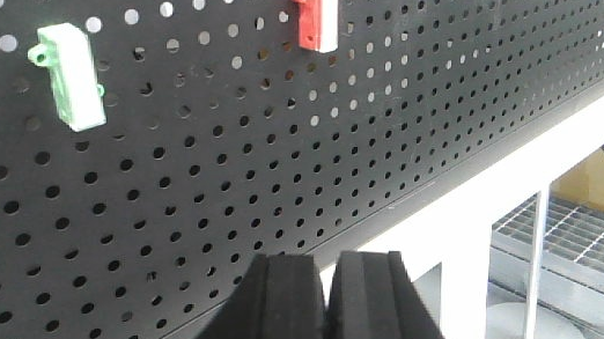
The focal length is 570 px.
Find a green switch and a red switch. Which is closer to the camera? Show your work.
Green switch: pixel (71, 74), depth ≈ 21.4 cm
Red switch: pixel (317, 9), depth ≈ 28.5 cm
Comparison: 21.4 < 28.5
Closer: green switch
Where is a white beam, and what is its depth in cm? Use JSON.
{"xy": [571, 141], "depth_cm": 53.4}
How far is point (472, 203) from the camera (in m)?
0.456
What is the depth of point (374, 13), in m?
0.334
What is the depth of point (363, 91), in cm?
34.8
